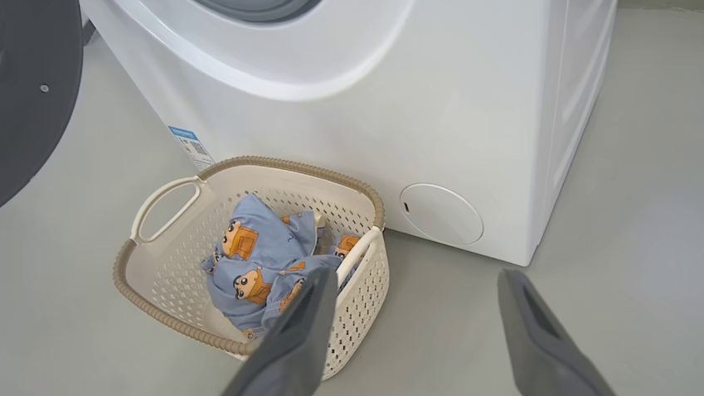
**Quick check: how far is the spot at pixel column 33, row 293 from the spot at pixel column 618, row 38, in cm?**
111.5 cm.

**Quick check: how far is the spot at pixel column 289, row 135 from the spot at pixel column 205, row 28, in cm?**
14.4 cm.

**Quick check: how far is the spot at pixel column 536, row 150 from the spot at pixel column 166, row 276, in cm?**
44.1 cm.

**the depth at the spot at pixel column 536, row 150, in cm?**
32.0 cm.

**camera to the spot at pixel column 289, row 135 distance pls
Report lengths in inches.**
19.9 in.

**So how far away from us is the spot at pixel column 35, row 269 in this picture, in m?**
0.729 m.

